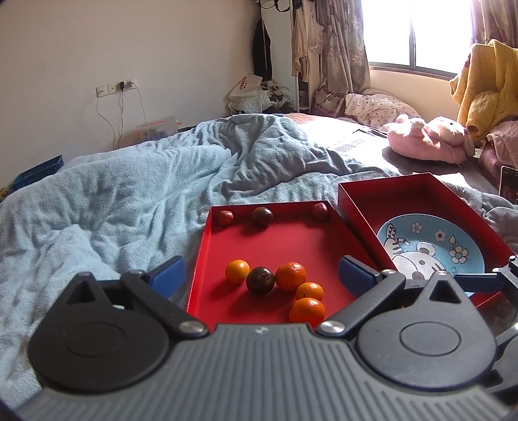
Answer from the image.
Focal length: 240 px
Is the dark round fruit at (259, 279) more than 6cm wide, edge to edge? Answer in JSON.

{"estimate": false}

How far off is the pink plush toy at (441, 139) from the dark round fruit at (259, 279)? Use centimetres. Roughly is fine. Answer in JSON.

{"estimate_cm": 90}

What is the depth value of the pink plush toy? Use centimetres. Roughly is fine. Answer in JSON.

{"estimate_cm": 73}

